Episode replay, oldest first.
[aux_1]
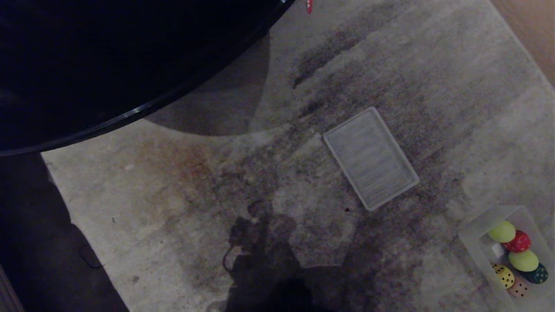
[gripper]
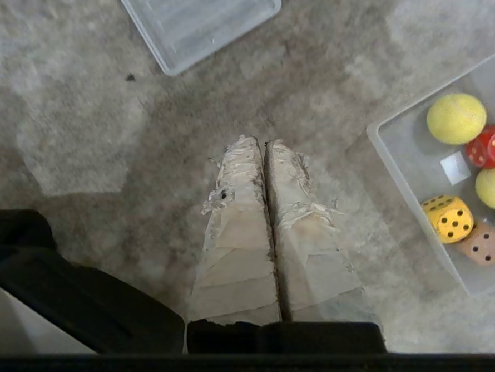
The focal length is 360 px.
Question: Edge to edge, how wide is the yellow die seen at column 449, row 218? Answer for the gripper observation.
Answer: 50 mm

